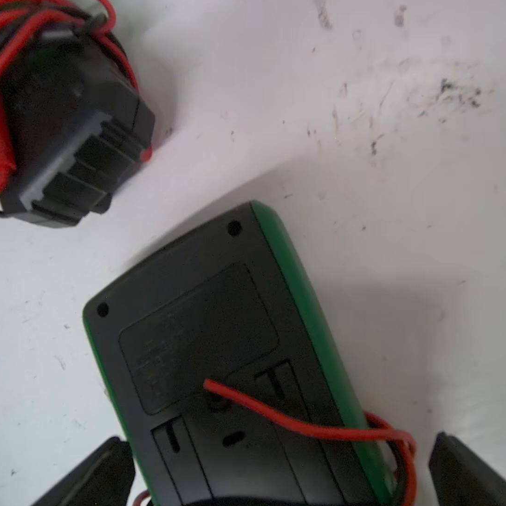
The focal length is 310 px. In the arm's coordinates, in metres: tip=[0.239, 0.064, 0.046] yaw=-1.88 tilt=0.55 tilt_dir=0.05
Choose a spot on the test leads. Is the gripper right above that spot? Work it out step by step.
Test leads: at (363, 435)
Going straight down, the gripper lands at: (285, 439)
Error right in the image ≈ 0.025 m
Error up in the image ≈ 0.003 m
Image right, in the arm's axes = (cos(yaw), sin(yaw)) = (cos(-1.88), sin(-1.88)) = (-0.304, -0.953)
Image up, in the arm's axes = (-sin(yaw), cos(yaw)) = (0.953, -0.304)
Move = error right × image right + error up × image up = 0.025 × (-0.304, -0.953) + 0.003 × (0.953, -0.304) = (-0.005, -0.025) m
Target = tip + move = (0.239, 0.064) + (-0.005, -0.025) = (0.234, 0.039) m
Distance to move = √((-0.005)² + (-0.025)²) = 0.025 m
Lined up (within 0.02 m)? 0.025 ≥ 0.02, so no
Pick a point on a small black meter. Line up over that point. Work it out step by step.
Small black meter: at (62, 132)
Going straight down, the gripper lands at: (285, 439)
Error right in the image ≈ -0.078 m
Error up in the image ≈ 0.098 m
Image right, in the arm's axes = (cos(yaw), sin(yaw)) = (cos(-1.88), sin(-1.88)) = (-0.304, -0.953)
Image up, in the arm's axes = (-sin(yaw), cos(yaw)) = (0.953, -0.304)
Move = error right × image right + error up × image up = -0.078 × (-0.304, -0.953) + 0.098 × (0.953, -0.304) = (0.117, 0.045) m
Target = tip + move = (0.239, 0.064) + (0.117, 0.045) = (0.356, 0.109) m
Distance to move = √(0.117² + 0.045²) = 0.125 m
Lined up to begin with (within 0.02 m)? 0.125 ≥ 0.02, so no
